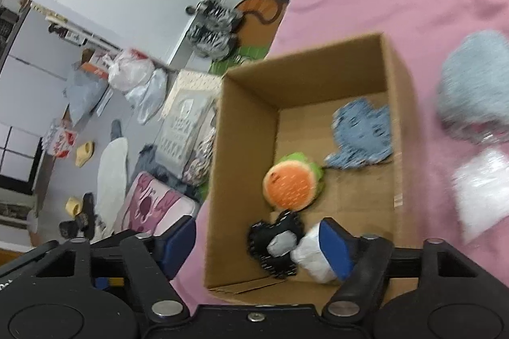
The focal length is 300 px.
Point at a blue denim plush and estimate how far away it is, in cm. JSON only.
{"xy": [363, 134], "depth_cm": 24.5}
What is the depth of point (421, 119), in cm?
24.0
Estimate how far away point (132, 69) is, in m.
1.143
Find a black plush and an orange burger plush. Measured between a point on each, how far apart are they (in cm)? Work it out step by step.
Black plush: at (274, 249), depth ≈ 26.0 cm
Orange burger plush: at (291, 182), depth ≈ 26.6 cm
Offset across the image ≈ 6.2 cm
Depth offset = 26.6 - 26.0 = 0.6 cm
Total distance = sqrt(offset across the image^2 + depth offset^2) = sqrt(6.2^2 + 0.6^2) = 6.2 cm
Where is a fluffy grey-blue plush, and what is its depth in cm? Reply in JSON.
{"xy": [493, 90], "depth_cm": 15.4}
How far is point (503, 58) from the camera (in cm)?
15.1
